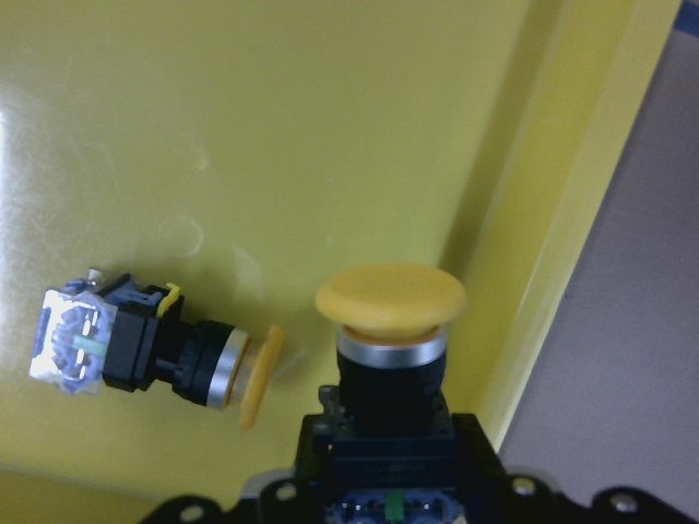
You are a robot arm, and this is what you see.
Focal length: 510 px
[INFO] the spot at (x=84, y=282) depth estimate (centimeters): 17.7
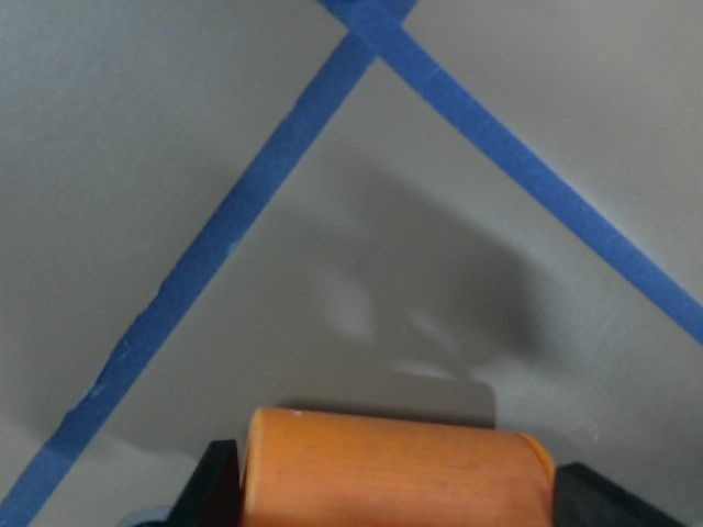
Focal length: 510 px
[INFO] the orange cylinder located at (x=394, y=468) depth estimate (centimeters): 13.1
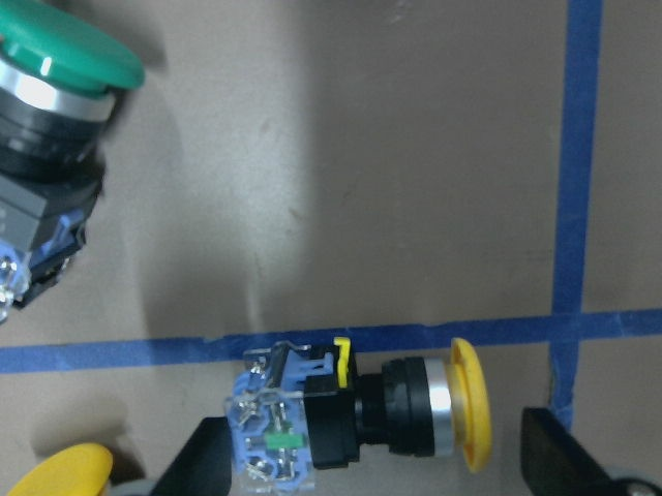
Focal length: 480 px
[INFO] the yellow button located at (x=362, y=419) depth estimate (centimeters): 13.7
